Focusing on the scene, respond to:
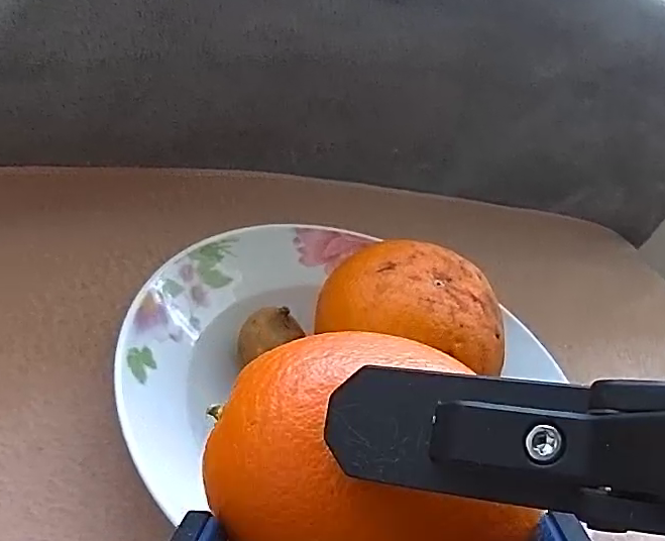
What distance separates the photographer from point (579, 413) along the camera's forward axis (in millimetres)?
78

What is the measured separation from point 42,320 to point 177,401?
0.070 metres

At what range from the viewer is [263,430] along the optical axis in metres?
0.109

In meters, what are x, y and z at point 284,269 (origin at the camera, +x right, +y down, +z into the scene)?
(-0.020, 0.000, 0.255)

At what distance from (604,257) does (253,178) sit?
25.1 centimetres

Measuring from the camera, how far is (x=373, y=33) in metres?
0.275

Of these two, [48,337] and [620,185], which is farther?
[620,185]

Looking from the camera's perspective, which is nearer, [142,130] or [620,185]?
[142,130]

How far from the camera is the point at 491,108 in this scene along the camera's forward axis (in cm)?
33.1

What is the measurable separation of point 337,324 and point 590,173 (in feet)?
0.870

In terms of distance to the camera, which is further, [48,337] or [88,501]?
[48,337]

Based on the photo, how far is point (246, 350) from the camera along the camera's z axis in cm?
21.7

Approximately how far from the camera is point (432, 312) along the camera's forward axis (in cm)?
20.3

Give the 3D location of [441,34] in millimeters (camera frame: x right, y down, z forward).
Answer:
(51, -117, 287)

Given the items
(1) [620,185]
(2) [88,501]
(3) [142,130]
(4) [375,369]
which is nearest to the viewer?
(4) [375,369]

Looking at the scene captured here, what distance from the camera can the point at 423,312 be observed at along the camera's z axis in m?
0.202

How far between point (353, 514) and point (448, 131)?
27.0 centimetres

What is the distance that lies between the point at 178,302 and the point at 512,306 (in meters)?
0.184

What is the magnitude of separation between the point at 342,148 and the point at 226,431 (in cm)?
22.9

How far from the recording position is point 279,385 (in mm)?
114

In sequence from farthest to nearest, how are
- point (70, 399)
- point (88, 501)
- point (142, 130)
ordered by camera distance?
point (142, 130) → point (70, 399) → point (88, 501)

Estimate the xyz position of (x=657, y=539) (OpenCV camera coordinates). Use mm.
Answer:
(143, 115, 226)

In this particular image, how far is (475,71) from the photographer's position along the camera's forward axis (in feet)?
1.015
